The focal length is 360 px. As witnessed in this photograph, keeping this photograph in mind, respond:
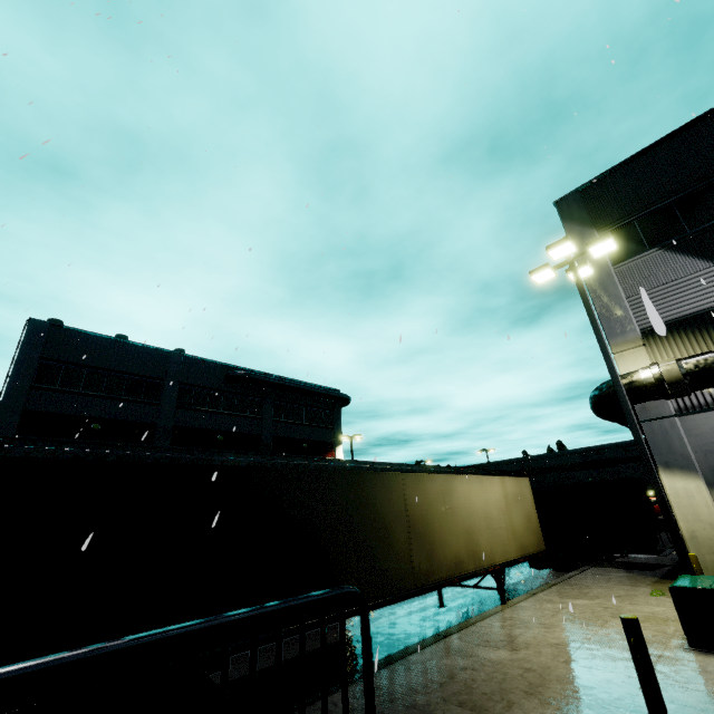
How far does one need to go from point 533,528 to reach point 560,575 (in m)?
4.98

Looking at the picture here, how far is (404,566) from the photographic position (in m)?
7.97

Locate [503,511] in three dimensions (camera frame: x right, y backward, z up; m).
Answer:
(4.82, -11.73, -5.08)

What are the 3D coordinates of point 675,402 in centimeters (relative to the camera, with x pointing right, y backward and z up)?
(1037, -1162, -147)

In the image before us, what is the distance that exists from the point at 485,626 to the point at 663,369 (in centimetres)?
893

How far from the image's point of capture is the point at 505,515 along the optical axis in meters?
11.7

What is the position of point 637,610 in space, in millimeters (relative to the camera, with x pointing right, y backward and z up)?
(7123, -9062, -6443)

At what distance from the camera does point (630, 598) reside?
10195 millimetres

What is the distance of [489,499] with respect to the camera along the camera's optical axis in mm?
11375

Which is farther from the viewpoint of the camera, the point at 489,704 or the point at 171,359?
the point at 171,359

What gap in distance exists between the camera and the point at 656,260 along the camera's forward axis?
1291 centimetres

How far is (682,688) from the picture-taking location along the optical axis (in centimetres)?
531

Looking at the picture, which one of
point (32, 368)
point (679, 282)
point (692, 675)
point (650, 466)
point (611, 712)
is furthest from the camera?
point (32, 368)

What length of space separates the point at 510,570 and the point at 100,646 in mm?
20757

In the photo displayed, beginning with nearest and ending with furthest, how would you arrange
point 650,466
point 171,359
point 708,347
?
1. point 650,466
2. point 708,347
3. point 171,359

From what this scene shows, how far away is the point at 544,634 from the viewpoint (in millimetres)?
7902

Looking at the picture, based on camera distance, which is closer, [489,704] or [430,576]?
[489,704]

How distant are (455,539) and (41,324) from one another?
2636cm

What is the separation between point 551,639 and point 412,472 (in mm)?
4363

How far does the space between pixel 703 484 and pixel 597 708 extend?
899 centimetres

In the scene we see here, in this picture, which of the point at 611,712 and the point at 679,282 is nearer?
the point at 611,712

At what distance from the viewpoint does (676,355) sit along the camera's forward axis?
1188cm

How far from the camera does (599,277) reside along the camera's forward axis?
1396 centimetres
